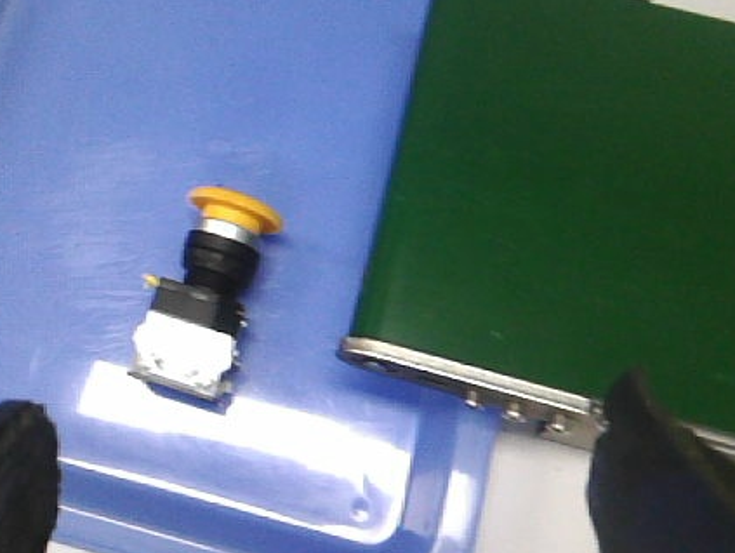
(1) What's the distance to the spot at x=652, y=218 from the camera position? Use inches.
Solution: 11.6
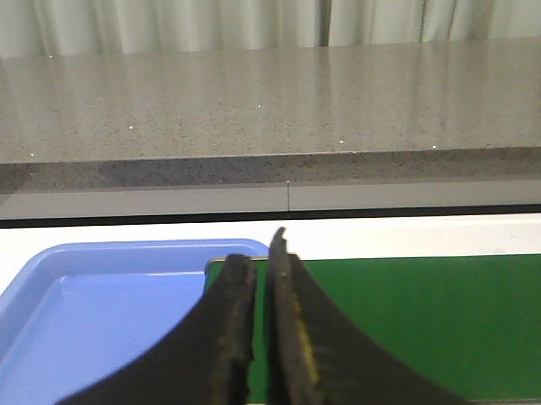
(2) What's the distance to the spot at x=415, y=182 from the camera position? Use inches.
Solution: 23.8
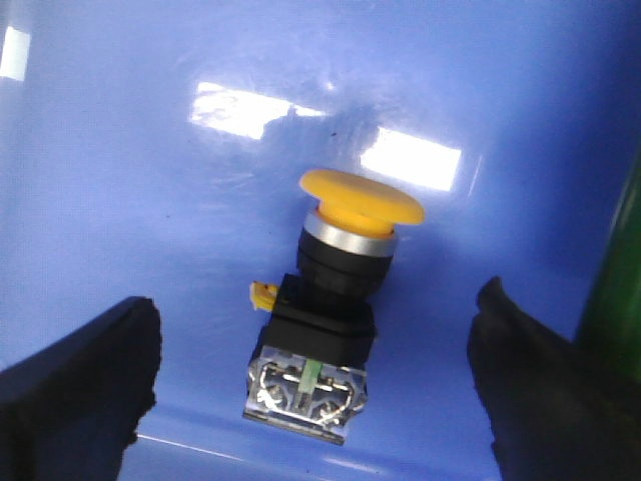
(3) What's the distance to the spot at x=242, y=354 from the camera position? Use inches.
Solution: 6.9
